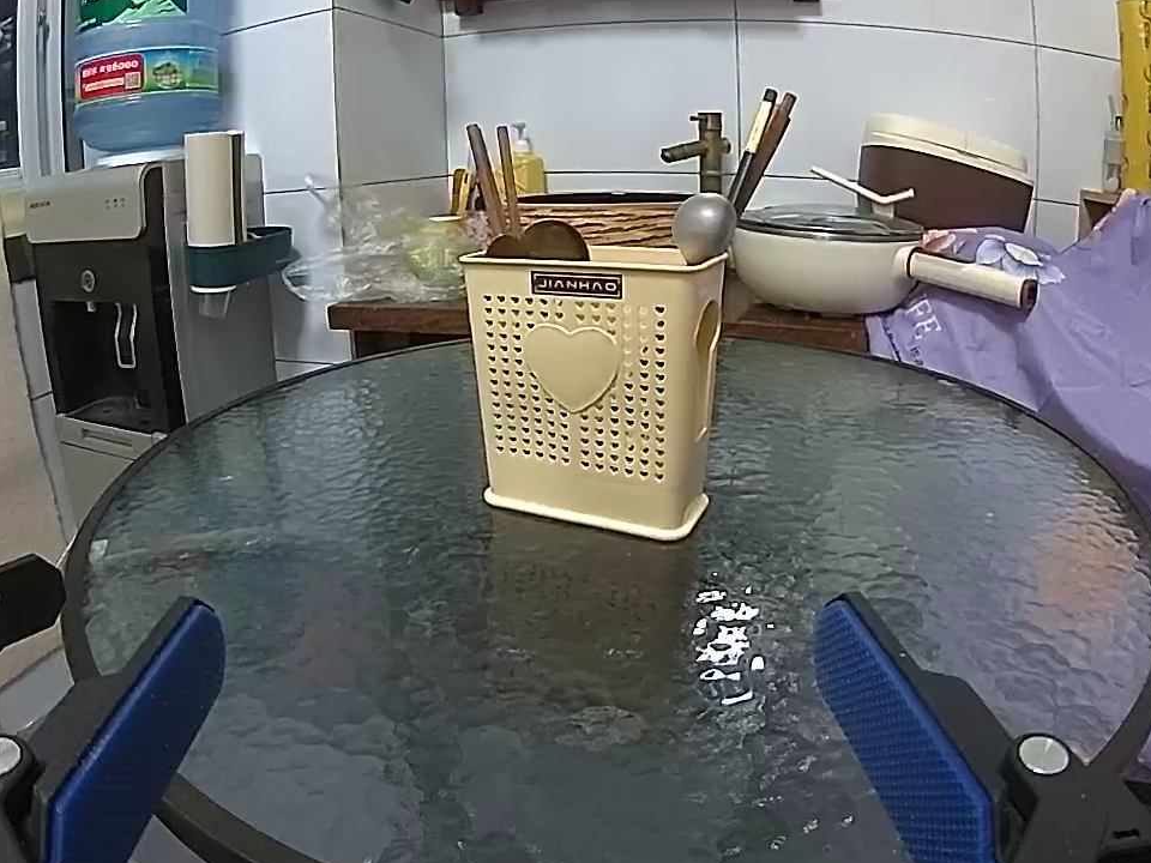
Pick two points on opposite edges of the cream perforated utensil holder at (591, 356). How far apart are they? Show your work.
True span ≈ 13.8 cm
Edges: (477, 379), (713, 398)
Span in pixels = sqrt((713 - 477)^2 + (398 - 379)^2) = 237 px
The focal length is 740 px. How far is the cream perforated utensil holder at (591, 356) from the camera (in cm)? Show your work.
Depth = focal length * true span / span in pixels = 740 * 13.8 / 237 = 43.1 cm
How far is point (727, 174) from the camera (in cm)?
129.2
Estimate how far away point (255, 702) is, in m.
0.285
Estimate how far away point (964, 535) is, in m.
0.386
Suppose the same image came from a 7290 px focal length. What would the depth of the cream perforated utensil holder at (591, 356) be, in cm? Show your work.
Depth = focal length * true span / span in pixels = 7290 * 13.8 / 237 = 424.5 cm
